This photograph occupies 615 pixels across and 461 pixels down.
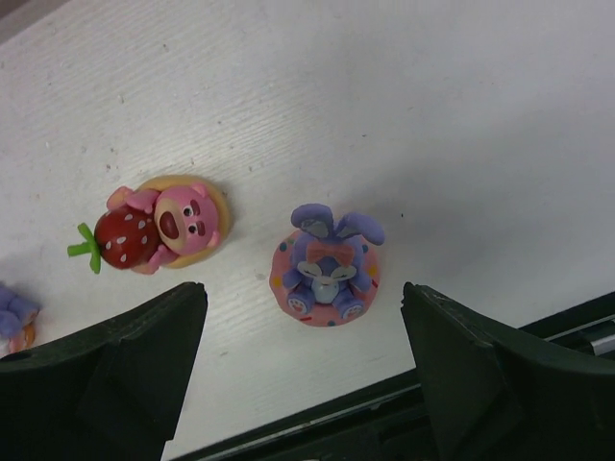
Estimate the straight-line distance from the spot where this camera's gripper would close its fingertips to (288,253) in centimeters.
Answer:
5.5

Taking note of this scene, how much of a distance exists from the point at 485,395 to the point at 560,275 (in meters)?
0.177

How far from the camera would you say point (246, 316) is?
23.3 centimetres

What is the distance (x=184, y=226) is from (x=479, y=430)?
151 mm

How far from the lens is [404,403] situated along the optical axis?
23.6 cm

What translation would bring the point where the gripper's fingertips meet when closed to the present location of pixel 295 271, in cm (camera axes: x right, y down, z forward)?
(-0.2, 0.3, 4.8)

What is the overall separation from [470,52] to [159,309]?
20.0 centimetres

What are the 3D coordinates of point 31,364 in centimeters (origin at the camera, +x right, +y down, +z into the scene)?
(-4.9, 2.4, 6.6)

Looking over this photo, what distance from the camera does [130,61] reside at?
0.692 feet

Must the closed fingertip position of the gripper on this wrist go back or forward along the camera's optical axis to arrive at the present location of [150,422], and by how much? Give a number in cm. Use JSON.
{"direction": "back", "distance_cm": 4.9}

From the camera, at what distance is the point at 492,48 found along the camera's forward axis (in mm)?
202

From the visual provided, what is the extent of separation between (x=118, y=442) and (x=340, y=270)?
11.3 cm

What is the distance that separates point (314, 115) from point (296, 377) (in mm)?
160

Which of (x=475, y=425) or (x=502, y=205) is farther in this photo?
(x=502, y=205)

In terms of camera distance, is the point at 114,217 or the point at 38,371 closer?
the point at 38,371

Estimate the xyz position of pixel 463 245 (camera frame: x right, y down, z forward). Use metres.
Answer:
(0.092, 0.009, 0.220)

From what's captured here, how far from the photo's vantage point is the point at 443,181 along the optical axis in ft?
0.704

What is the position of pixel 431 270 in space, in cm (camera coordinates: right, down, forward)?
(7.5, 2.4, 22.3)

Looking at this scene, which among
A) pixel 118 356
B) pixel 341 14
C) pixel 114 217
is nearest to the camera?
pixel 118 356

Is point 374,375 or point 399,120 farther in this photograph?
point 374,375

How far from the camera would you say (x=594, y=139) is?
0.207m

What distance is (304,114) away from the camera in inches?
8.35

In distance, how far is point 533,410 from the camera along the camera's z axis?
6.5 cm

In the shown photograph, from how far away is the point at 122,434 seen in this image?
0.085 metres

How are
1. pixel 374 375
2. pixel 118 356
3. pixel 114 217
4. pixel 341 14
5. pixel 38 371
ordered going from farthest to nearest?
1. pixel 374 375
2. pixel 341 14
3. pixel 114 217
4. pixel 118 356
5. pixel 38 371

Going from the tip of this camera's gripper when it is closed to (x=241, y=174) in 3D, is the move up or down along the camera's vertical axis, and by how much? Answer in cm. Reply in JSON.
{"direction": "up", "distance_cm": 5.0}

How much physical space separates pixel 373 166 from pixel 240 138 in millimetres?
77
